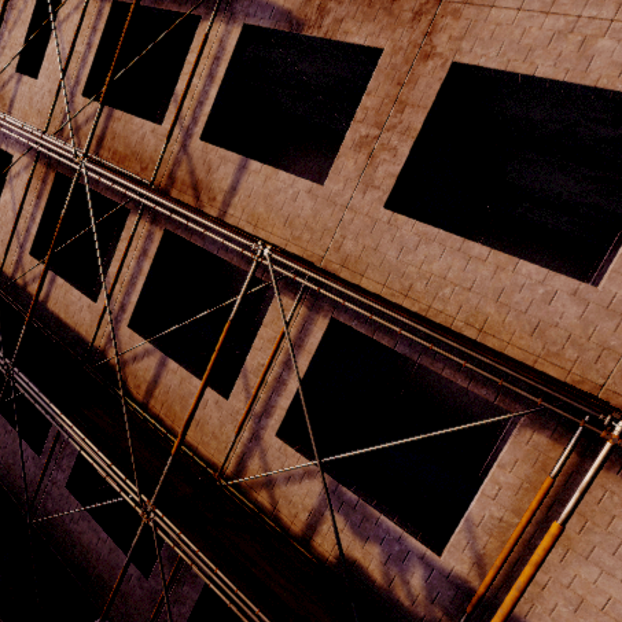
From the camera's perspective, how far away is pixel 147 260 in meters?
8.69

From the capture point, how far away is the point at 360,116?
6908 mm

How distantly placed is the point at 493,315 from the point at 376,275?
1.68 meters

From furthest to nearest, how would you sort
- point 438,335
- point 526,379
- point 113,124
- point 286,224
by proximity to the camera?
point 113,124
point 286,224
point 438,335
point 526,379

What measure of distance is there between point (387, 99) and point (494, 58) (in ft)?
4.81

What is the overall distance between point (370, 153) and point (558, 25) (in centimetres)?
271

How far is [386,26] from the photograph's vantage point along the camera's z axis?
682 cm

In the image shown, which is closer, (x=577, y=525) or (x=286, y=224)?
(x=577, y=525)

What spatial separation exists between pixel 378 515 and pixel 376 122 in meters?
5.83

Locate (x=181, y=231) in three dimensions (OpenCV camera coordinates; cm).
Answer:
(-252, -155, 834)

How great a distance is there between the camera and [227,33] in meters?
8.14

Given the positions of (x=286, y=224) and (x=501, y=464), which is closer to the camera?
(x=501, y=464)

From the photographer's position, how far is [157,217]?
8643 mm

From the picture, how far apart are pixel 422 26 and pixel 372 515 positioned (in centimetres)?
717

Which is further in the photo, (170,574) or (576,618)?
(170,574)

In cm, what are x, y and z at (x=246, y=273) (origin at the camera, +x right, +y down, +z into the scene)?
(-261, -148, 1724)

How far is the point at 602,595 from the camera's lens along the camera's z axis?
529 centimetres

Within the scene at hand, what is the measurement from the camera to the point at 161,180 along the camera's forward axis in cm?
865

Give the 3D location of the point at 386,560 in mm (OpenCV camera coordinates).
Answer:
(1052, 3560, 6335)

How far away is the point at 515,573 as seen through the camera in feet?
18.6

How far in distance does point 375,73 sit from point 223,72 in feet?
9.97

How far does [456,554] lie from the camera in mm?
5958

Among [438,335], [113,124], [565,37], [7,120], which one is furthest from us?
[113,124]
